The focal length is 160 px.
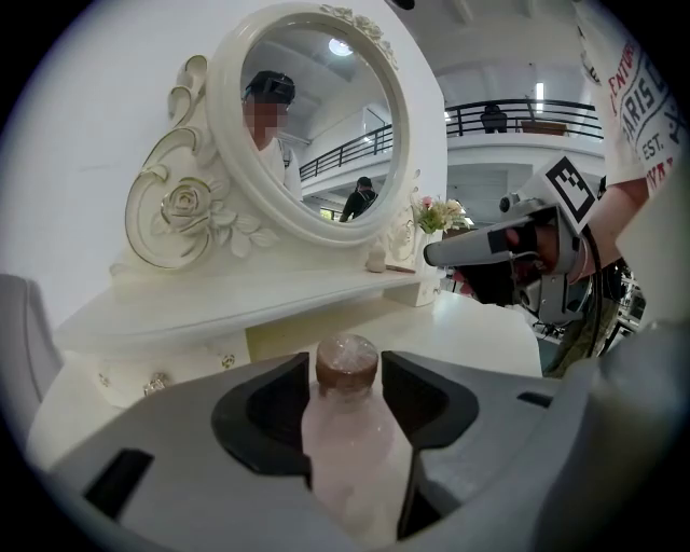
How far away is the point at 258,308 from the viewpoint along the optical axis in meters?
0.134

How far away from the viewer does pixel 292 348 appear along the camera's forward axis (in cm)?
21.7

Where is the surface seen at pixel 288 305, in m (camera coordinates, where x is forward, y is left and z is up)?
(0.152, 0.056, -0.030)

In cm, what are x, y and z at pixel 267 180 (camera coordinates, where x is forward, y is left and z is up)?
(20.1, 11.1, 13.4)

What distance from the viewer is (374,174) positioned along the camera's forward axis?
10.185ft

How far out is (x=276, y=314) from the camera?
142mm

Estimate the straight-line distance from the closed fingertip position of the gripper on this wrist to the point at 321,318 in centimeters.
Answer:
21.9

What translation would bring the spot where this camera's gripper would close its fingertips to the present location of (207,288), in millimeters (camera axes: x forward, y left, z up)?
(49, 171, 37)

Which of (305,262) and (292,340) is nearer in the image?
(292,340)

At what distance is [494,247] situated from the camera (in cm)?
11.1

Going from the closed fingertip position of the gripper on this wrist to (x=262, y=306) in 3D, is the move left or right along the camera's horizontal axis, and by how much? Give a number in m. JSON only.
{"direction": "left", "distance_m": 0.084}

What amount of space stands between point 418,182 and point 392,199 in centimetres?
17.3

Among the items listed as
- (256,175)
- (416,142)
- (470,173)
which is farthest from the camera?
(470,173)

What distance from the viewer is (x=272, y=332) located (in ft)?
0.810

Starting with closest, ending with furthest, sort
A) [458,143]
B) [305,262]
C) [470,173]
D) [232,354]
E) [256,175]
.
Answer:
[232,354] → [256,175] → [305,262] → [458,143] → [470,173]

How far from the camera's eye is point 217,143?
0.467ft

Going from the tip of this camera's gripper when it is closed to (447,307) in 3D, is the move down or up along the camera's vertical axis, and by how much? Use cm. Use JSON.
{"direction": "down", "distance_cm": 4.3}

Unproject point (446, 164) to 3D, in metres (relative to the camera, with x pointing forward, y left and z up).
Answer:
(0.764, -0.595, 0.650)

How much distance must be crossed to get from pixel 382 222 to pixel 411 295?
20.6 centimetres

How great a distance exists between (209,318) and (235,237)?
5.45 inches

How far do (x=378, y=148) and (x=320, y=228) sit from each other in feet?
12.538

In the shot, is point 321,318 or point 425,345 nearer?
point 425,345

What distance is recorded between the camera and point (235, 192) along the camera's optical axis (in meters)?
0.185

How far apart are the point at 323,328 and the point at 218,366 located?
0.185 m

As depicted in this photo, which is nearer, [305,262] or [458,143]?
[305,262]

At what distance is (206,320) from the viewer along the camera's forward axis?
10.2 cm
